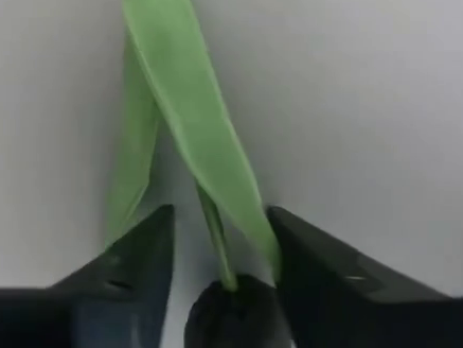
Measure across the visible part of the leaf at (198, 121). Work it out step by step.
Real size ≈ 1.5 cm
Edges: (171, 132), (227, 111)
Size in the image = √((227 − 171)² + (132 − 111)²) = 60 px
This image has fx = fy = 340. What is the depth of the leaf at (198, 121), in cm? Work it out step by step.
Depth = focal length × real size / size in the image = 340 × 1.5 / 60 = 8.5 cm
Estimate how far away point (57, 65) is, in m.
0.10
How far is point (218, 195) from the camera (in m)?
0.09
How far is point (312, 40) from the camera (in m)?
0.08
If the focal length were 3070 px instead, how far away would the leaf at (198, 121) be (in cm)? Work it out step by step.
Depth = focal length × real size / size in the image = 3070 × 1.5 / 60 = 76.8 cm
